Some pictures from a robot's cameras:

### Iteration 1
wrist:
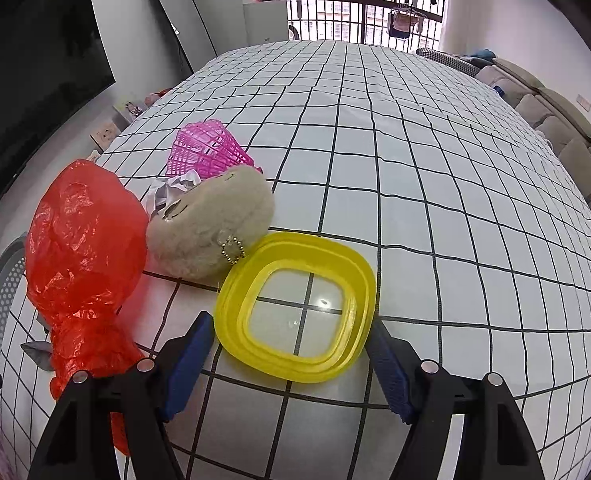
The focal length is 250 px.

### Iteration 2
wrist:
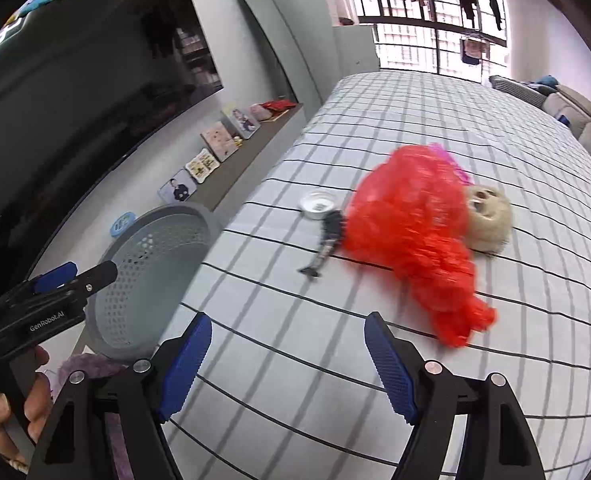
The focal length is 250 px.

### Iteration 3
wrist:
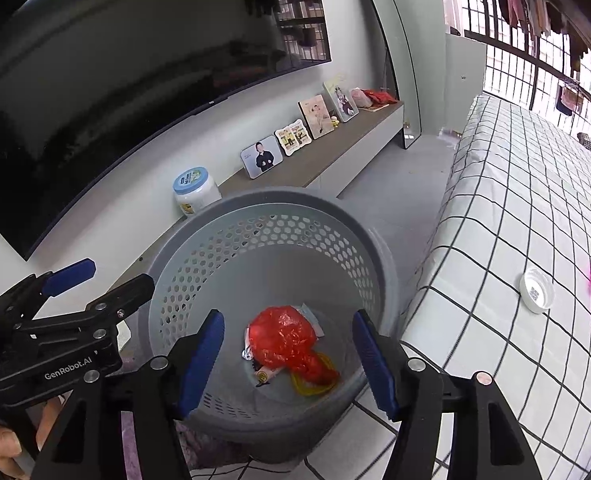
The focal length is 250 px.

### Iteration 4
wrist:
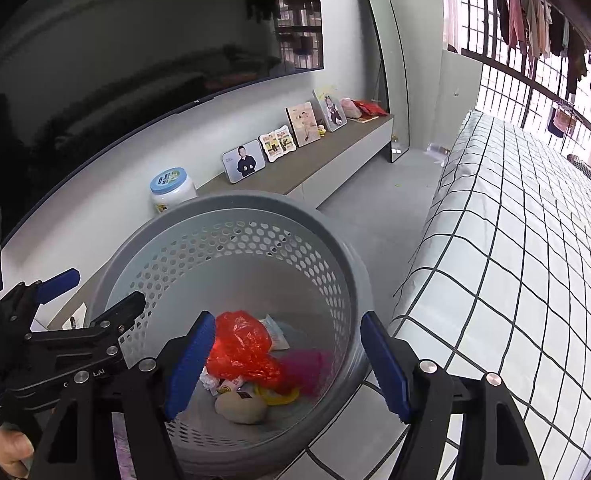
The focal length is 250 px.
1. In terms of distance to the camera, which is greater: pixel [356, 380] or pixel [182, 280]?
Pixel [182, 280]
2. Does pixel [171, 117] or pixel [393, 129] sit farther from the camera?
Pixel [393, 129]
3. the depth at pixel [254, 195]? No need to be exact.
256 mm
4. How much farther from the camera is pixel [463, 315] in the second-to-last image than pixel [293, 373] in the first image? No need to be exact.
36 mm
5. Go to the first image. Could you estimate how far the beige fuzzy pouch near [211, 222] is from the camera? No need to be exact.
106 mm
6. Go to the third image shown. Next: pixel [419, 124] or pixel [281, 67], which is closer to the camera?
Pixel [281, 67]
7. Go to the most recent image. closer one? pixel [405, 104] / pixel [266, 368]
Pixel [266, 368]
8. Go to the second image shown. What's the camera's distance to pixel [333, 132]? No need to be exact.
377 mm
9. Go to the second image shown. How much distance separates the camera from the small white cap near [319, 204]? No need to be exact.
262 mm
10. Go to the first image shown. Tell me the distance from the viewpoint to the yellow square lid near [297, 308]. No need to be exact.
124 mm
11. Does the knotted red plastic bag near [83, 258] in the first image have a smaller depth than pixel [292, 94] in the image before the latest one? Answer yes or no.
Yes
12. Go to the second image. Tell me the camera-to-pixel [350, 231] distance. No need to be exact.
196 mm
